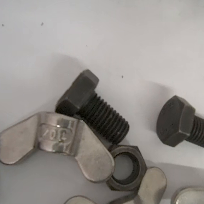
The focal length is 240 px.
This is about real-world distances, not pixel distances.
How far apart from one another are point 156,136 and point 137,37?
2.08 inches

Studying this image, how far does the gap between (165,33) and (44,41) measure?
67 millimetres

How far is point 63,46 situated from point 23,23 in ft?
0.07

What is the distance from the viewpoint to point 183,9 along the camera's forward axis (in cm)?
14.3

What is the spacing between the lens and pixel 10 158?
11.3 centimetres

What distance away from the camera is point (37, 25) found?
0.13 meters

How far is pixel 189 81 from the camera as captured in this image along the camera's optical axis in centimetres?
13.5

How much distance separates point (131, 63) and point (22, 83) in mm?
57

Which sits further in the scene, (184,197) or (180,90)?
(180,90)

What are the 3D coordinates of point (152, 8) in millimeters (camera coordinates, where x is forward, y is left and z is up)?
(140, -30, 50)

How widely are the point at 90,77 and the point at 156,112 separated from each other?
4.3 cm

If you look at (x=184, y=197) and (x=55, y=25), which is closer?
(x=184, y=197)

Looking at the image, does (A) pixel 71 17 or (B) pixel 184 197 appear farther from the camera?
(A) pixel 71 17

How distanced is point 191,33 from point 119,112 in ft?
0.21

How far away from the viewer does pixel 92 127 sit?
0.12 meters

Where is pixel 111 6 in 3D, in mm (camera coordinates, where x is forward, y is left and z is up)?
(137, -7, 48)

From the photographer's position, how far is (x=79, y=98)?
0.345ft

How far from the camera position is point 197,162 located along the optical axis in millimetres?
127

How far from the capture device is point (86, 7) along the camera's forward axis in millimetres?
135

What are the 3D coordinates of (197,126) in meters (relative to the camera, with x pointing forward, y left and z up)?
(0.115, -0.049, -0.012)

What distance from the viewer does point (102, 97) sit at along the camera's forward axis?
0.13m
